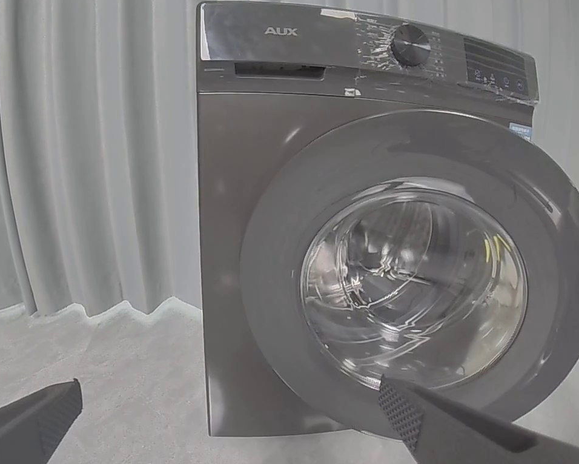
Q1. Would you say pixel 225,36 or pixel 261,438 is farther from the camera? Format: JSON
A1. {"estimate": "pixel 261,438"}

Q2. Depth reading at pixel 155,56, in millimetres? Roughly is fine. Format: JSON
A2. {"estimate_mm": 804}

Q3. between pixel 140,22 and pixel 430,77 which is further from camera
Format: JSON
A3. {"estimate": "pixel 140,22"}

Q4. Of pixel 94,295 and pixel 298,447, is the latter farther from the camera? Format: JSON
A4. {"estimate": false}

